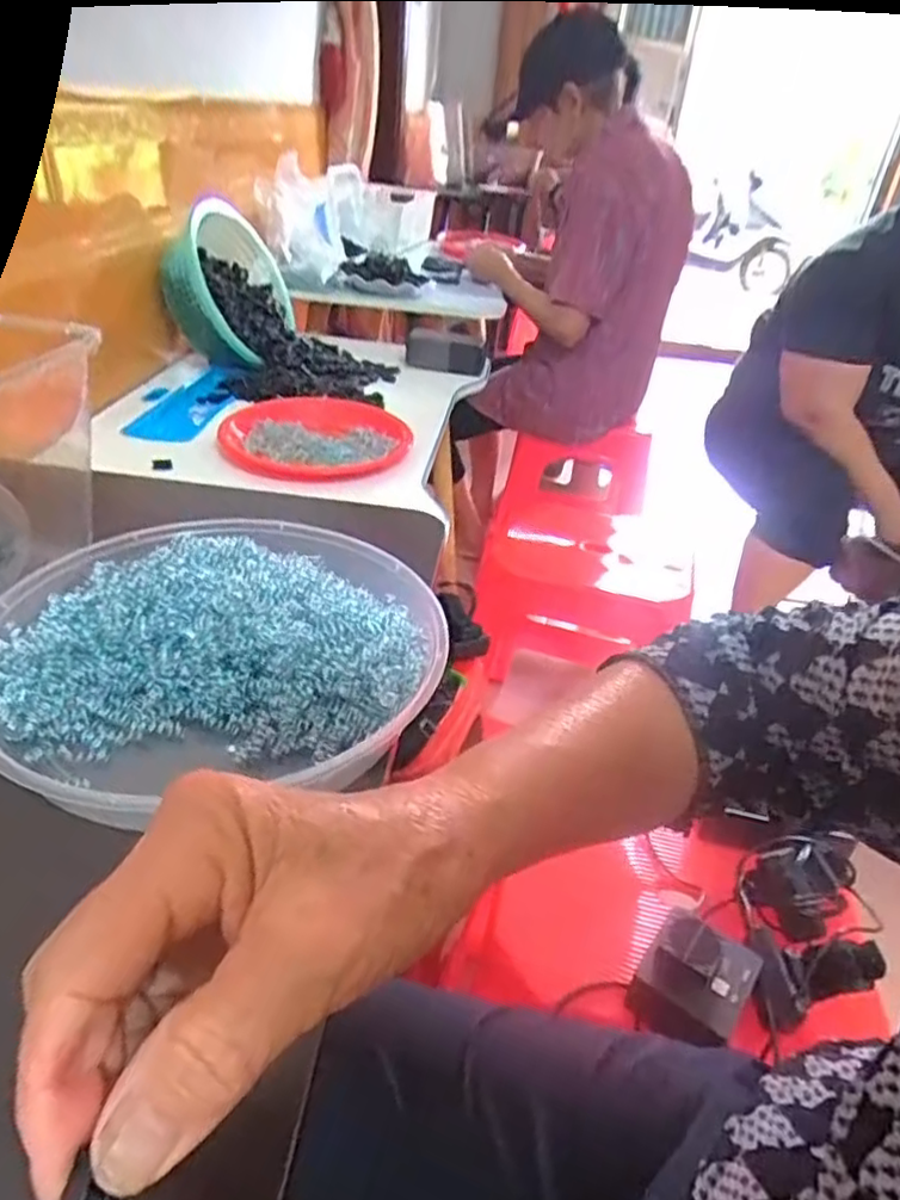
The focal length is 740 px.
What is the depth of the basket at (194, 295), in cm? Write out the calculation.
Endpoints: (175, 236), (261, 364)
Actual size: about 24.3 cm
Apparent size = sqrt((261 - 175)^2 + (364 - 236)^2) = 154 px
Distance = focal length * actual size / apparent size = 740 * 24.3 / 154 = 116.8 cm
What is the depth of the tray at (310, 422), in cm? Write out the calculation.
Endpoints: (216, 439), (413, 439)
Actual size: about 24.9 cm
Apparent size = 413 - 216 = 197 px
Distance = focal length * actual size / apparent size = 740 * 24.9 / 197 = 93.5 cm
